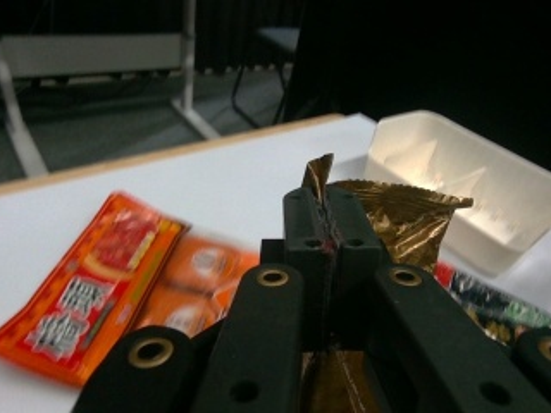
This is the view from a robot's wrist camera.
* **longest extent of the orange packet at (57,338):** 17.6 cm.
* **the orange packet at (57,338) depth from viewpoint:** 27.2 cm.
